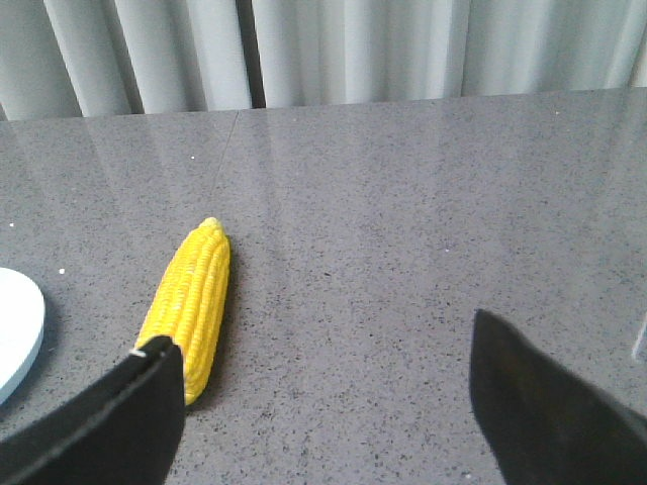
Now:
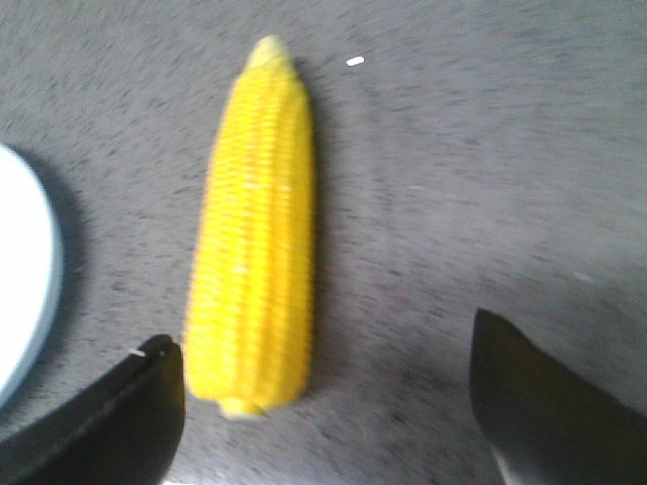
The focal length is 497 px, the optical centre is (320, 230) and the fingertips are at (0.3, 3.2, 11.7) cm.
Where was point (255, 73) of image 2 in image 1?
[201, 228]
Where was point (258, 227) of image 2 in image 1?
[191, 290]
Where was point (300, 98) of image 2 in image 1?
[227, 243]
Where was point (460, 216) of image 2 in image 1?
[317, 309]
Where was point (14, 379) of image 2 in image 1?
out of view
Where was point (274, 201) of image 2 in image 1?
[203, 281]
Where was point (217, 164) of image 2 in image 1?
[169, 266]
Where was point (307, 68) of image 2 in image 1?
[233, 240]
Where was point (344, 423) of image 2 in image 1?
[228, 422]
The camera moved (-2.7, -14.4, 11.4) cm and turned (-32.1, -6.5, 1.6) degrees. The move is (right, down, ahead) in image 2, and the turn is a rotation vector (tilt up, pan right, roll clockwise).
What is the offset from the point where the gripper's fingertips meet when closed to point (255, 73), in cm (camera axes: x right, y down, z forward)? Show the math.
In image 1: (201, 228)
Lens distortion: small
Without the rotation = (201, 228) rotated by (32.1, 6.5, -1.6) degrees = (241, -78)
Shift in y = -78 - 73 = -151 px
Pixels from centre = -78 - 230 = -308 px
Depth = (focal length * move down - pixels from centre * move ahead) / shift = (497 * (-14.4) - (-308) * 11.4) / (-151) = (-7156.8 - (-3511.2)) / (-151) = -3645.6 / (-151) = 24.1 cm
Right of the camera = (x - centre x) * depth / focal length = (255 - 320) * 24.1 / 497 = -3.2 cm
Down from the camera = (y - centre y) * depth / focal length = (73 - 230) * 24.1 / 497 = -7.6 cm
Offset = (right, down, depth) - fingertips = (-3.2, -7.6, 24.1) - (0.3, 3.2, 11.7) = (-3.5, -10.8, 12.4) cm
Between the fingers? no
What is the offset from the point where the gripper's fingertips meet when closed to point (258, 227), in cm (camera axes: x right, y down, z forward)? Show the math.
In image 1: (191, 290)
Lens distortion: small
Without the rotation = (191, 290) rotated by (32.1, 6.5, -1.6) degrees = (240, 1)
Shift in y = 1 - 227 = -226 px
Pixels from centre = 1 - 230 = -229 px
Depth = (focal length * move down - pixels from centre * move ahead) / shift = (497 * (-14.4) - (-229) * 11.4) / (-226) = (-7156.8 - (-2610.6)) / (-226) = -4546.2 / (-226) = 20.1 cm
Right of the camera = (x - centre x) * depth / focal length = (258 - 320) * 20.1 / 497 = -2.5 cm
Down from the camera = (y - centre y) * depth / focal length = (227 - 230) * 20.1 / 497 = -0.1 cm
Offset = (right, down, depth) - fingertips = (-2.5, -0.1, 20.1) - (0.3, 3.2, 11.7) = (-2.8, -3.3, 8.4) cm
Between the fingers? no
